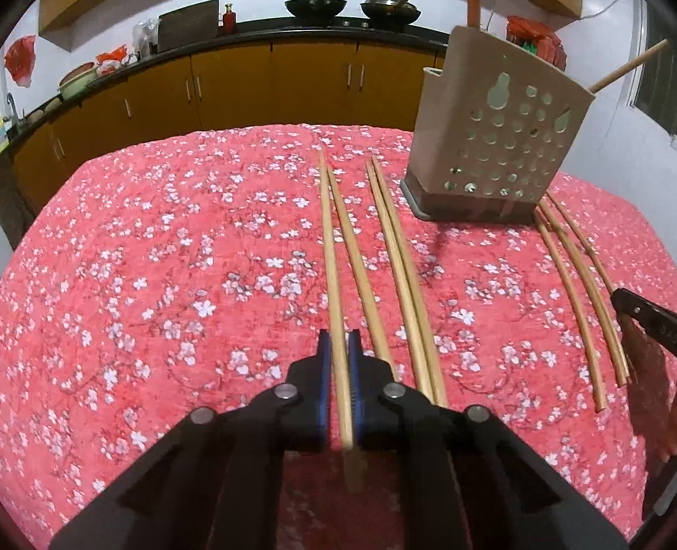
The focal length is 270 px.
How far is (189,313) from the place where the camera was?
132 millimetres

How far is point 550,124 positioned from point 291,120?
4.108ft

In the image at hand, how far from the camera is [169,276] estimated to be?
0.15 meters

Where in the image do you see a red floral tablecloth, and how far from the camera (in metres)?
[162,249], 0.160 metres

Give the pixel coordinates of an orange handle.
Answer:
(472, 1)

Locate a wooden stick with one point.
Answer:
(627, 68)

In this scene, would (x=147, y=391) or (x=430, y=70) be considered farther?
(x=430, y=70)

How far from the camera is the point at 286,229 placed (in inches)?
7.00

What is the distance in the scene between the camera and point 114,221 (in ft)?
0.58

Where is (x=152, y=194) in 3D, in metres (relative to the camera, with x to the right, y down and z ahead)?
(-0.172, -0.074, 0.200)

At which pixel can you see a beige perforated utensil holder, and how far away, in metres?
[494, 130], 0.135 metres

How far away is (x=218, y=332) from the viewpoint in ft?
0.42

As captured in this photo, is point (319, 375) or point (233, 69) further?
point (233, 69)

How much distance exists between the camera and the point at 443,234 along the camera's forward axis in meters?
0.18

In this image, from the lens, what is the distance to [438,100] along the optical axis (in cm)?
13.4

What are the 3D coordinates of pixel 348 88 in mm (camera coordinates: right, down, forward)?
(46, -854, 1035)

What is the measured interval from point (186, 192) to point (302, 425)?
21.3 centimetres

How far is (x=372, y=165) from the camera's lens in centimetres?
23.7

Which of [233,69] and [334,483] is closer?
[334,483]

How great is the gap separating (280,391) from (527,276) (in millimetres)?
182

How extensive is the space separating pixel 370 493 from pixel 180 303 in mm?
136
